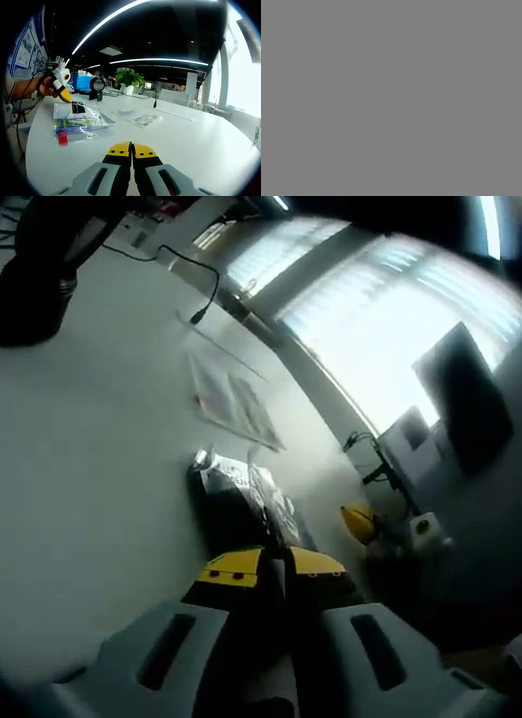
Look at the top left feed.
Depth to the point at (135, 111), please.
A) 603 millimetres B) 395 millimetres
B
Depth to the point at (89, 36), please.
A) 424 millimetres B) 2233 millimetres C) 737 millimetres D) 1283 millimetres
B
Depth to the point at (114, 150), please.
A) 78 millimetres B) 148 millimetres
A
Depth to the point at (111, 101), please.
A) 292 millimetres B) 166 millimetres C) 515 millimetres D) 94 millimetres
C
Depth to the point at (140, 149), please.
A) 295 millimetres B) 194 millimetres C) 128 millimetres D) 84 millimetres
D
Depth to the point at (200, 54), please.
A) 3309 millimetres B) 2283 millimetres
B
